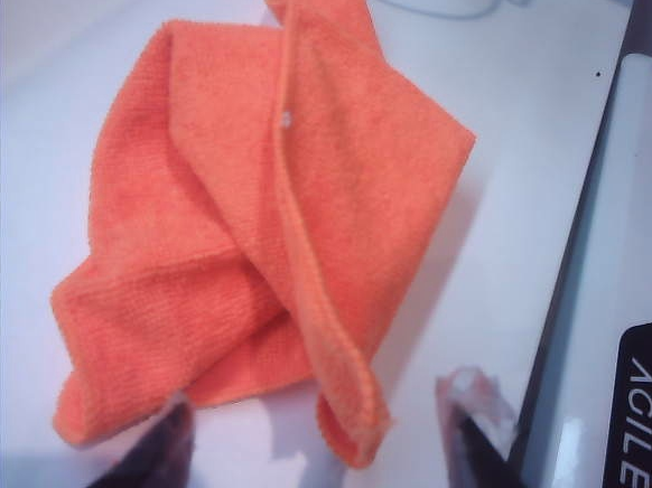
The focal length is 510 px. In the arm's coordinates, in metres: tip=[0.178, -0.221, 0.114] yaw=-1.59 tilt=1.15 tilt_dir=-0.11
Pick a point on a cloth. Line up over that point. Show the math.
Cloth: at (273, 174)
Going straight down, the gripper lands: below the picture
Gap right in the picture ~ -0.017 m
Gap up in the picture ~ 0.084 m
Picture right, in the arm's axes = (cos(yaw), sin(yaw)) = (cos(-1.59), sin(-1.59)) = (-0.019, -1.000)
Picture up, in the arm's axes = (-sin(yaw), cos(yaw)) = (1.000, -0.019)
Move = gap right * picture right + gap up * picture up = -0.017 * (-0.019, -1.000) + 0.084 * (1.000, -0.019) = (0.084, 0.015) m
Target = tip + move = (0.178, -0.221) + (0.084, 0.015) = (0.262, -0.206) m
Distance to move = sqrt(0.084**2 + 0.015**2) = 0.085 m
Lined up before moving (within 0.02 m)? 0.085 >= 0.02, so no
